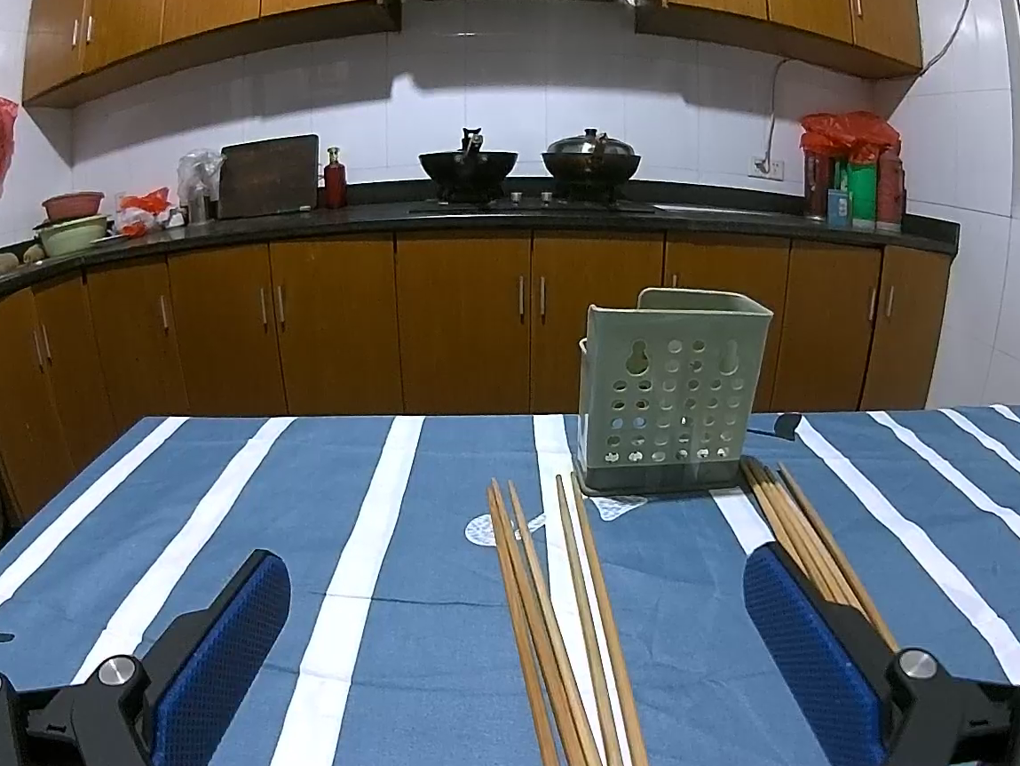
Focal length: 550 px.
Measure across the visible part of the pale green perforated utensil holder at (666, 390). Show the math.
True size ≈ 15.7 cm
Edges: (672, 492), (677, 288)
Apparent size = √((677 − 672)² + (492 − 288)²) = 204 px
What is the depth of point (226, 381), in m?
1.566
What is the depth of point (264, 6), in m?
1.307
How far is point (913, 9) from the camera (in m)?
1.301
